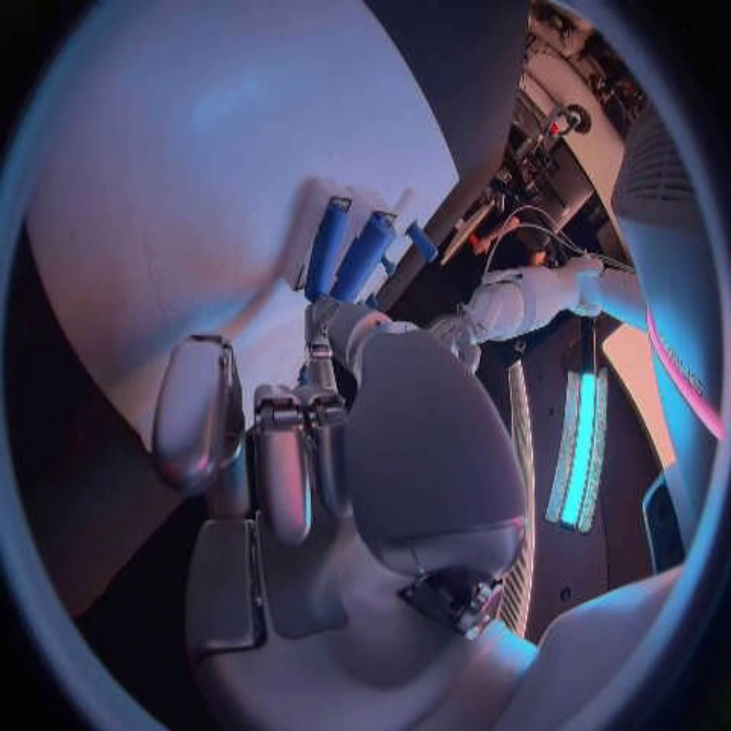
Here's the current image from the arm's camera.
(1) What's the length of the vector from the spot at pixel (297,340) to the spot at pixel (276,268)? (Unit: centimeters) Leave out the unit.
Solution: 11.7
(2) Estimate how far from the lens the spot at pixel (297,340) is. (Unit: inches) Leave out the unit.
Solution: 8.9
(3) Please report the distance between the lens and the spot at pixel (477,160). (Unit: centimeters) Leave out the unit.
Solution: 23.4
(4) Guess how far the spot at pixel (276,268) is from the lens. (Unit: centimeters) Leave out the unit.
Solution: 11.4
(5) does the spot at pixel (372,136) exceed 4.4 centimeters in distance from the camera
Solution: yep
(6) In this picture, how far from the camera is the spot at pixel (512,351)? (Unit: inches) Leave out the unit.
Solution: 109.0
